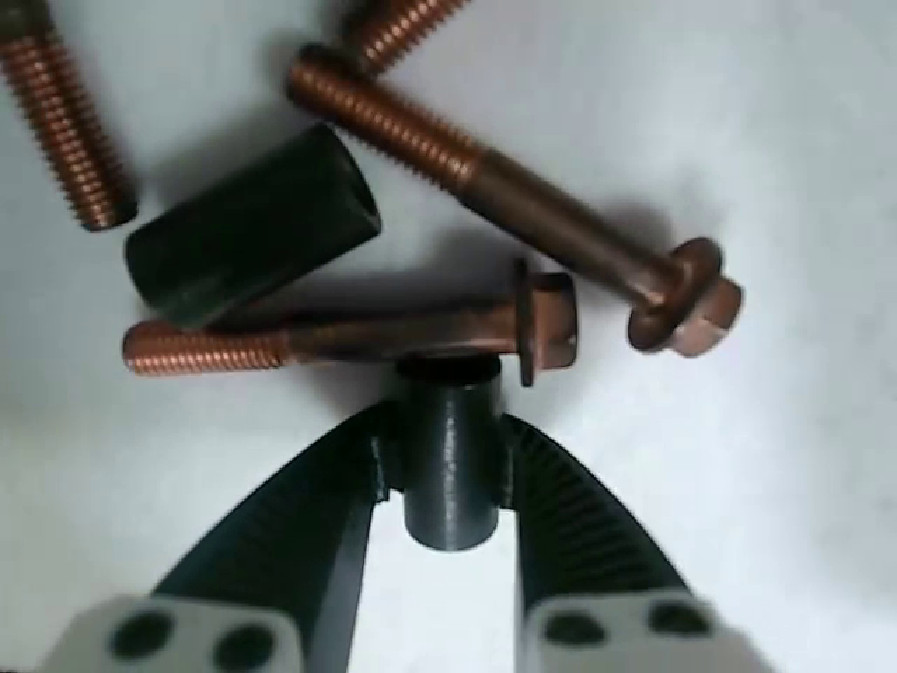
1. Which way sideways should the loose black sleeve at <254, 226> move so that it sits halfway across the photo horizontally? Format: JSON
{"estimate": "right"}
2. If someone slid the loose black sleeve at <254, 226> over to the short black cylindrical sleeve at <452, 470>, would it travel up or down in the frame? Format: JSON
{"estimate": "down"}
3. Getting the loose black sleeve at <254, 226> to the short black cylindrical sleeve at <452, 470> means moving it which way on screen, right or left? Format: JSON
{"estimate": "right"}
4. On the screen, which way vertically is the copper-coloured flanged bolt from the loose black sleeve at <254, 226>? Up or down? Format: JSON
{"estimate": "down"}
